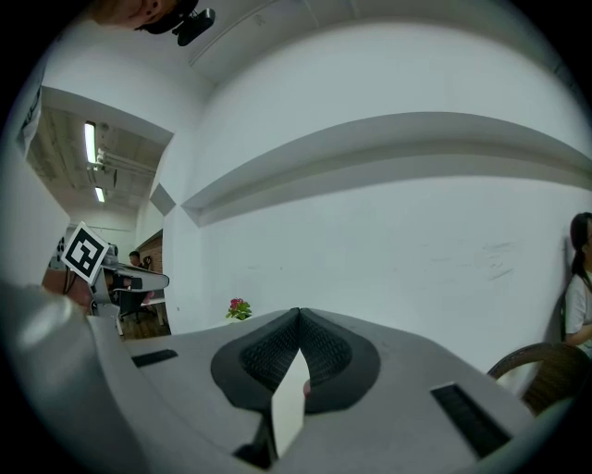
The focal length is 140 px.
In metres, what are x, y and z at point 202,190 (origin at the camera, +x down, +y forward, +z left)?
(-0.288, 0.712, 0.571)

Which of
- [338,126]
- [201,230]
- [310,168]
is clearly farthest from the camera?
[201,230]

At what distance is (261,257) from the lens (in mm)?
665

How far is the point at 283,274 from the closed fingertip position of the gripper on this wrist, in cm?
51.2

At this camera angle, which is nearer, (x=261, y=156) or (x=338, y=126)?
(x=338, y=126)

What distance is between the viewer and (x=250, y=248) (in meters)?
0.703

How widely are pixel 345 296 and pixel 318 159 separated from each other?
1.875 feet

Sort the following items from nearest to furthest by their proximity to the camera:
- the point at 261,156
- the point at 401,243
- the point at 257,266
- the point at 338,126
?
the point at 338,126 → the point at 401,243 → the point at 261,156 → the point at 257,266

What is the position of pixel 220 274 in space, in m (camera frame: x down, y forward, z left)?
(0.228, 0.807, 0.492)

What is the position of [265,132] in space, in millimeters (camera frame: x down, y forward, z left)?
(-449, 503, 137)

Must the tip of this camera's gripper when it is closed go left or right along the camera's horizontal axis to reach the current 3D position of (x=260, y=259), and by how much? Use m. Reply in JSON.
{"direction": "left", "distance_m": 0.178}

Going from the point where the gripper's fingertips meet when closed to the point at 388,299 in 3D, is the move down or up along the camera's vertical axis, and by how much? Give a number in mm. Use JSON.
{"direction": "down", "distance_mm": 159}

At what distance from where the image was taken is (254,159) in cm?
52.7

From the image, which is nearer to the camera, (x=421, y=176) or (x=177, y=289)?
(x=421, y=176)

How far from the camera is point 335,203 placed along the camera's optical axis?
1.734 ft

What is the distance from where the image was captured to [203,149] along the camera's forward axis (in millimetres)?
776

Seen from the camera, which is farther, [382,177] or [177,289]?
[177,289]

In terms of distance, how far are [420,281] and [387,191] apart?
33.9cm

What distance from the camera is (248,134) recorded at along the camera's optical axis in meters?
0.558

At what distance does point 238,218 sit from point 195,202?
428 mm

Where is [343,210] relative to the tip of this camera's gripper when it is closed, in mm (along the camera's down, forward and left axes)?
(-159, 405, -180)

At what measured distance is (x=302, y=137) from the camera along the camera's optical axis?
0.427 m

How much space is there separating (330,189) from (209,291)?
3.296ft

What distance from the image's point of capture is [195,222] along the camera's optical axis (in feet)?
3.149

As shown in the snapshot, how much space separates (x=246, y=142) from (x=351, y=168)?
48.8 centimetres

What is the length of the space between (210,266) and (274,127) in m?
0.910

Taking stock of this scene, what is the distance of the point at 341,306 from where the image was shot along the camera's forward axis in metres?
0.484
